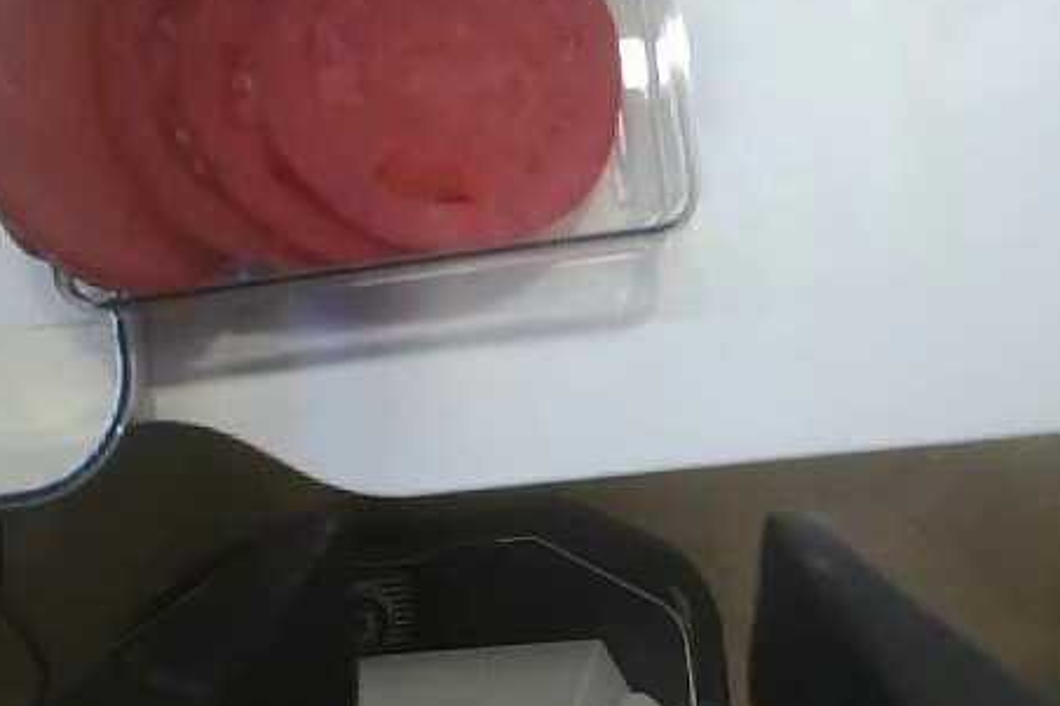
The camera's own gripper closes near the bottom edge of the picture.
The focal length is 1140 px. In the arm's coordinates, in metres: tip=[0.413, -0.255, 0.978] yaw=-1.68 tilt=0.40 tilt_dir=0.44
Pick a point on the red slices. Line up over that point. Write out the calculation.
Red slices: pixel (270, 69)
Where the gripper would land: (690, 479)
Error right in the image ≈ -0.082 m
Error up in the image ≈ 0.089 m
Image right, in the arm's axes = (cos(yaw), sin(yaw)) = (cos(-1.68), sin(-1.68)) = (-0.109, -0.994)
Image up, in the arm's axes = (-sin(yaw), cos(yaw)) = (0.994, -0.109)
Move = error right × image right + error up × image up = -0.082 × (-0.109, -0.994) + 0.089 × (0.994, -0.109) = (0.097, 0.072) m
Target = tip + move = (0.413, -0.255) + (0.097, 0.072) = (0.510, -0.183) m
Length of the move = √(0.097² + 0.072²) = 0.121 m
Lined up before moving (within 0.02 m)? 0.121 ≥ 0.02, so no
